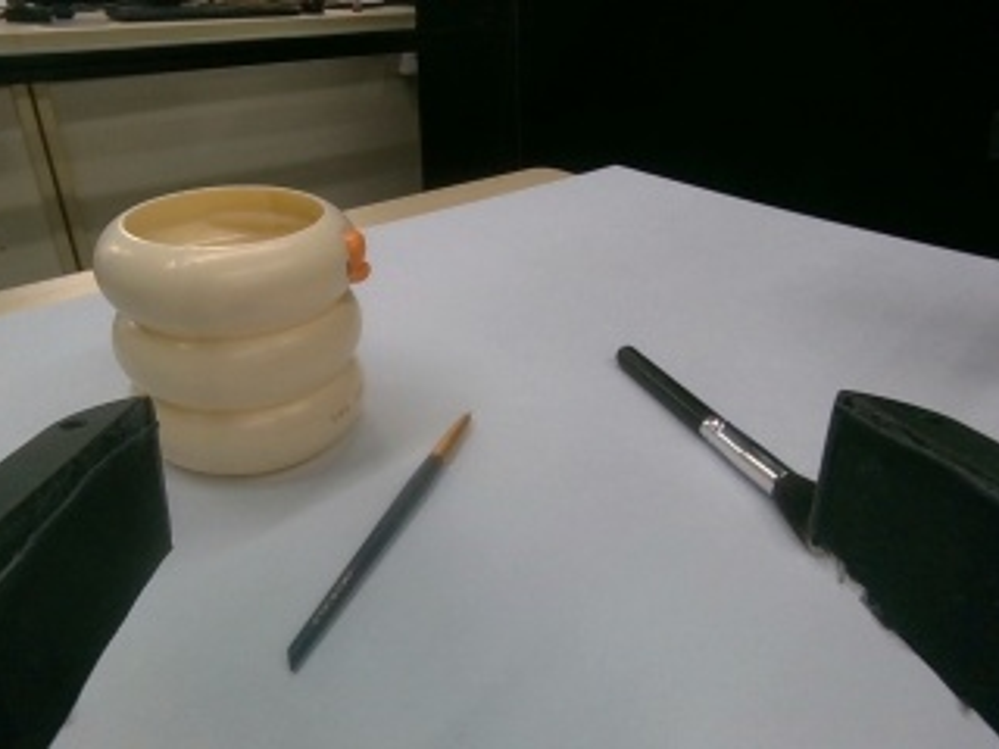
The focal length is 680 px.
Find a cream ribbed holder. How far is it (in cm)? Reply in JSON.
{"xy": [229, 263], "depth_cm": 23.5}
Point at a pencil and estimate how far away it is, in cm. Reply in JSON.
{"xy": [410, 497], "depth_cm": 26.8}
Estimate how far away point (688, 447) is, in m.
0.305
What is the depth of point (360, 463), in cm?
29.2
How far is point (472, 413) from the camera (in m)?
0.325
